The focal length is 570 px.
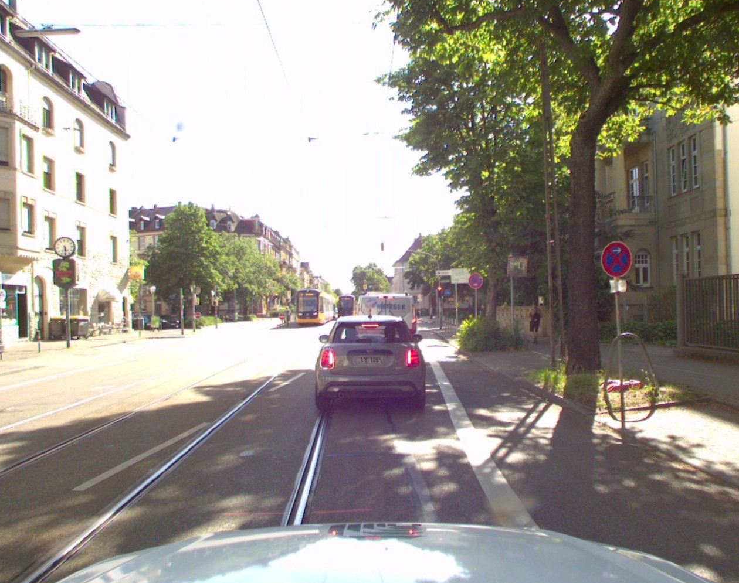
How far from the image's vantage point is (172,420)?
8063mm

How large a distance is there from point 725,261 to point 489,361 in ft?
40.0

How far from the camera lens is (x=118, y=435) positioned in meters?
7.05

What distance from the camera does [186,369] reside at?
1551cm

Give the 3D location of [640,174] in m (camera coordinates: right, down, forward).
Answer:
(13.59, -5.74, 28.76)

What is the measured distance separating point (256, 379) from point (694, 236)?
20.5 m

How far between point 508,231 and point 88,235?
28.2 metres

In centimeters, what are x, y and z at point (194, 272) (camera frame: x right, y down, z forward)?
(-1894, -190, 6149)

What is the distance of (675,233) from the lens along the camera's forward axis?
84.0 feet

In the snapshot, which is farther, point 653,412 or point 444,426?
point 653,412

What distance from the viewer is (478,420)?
774cm

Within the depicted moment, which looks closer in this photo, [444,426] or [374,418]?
[444,426]

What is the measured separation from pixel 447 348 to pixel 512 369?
26.7ft

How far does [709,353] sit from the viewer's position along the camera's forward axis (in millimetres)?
13583

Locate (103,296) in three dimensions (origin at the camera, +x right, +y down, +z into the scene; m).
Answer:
(-18.19, 0.41, 38.82)

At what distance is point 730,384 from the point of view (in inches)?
380

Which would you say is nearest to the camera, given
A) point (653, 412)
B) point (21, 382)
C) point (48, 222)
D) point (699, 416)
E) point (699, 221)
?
point (699, 416)

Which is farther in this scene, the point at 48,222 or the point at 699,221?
the point at 48,222

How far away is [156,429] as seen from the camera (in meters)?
7.42

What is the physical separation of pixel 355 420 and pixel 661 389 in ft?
16.8

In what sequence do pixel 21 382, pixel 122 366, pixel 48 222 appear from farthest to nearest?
pixel 48 222 → pixel 122 366 → pixel 21 382

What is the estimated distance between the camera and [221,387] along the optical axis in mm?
11309

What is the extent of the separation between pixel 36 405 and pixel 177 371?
5293 mm
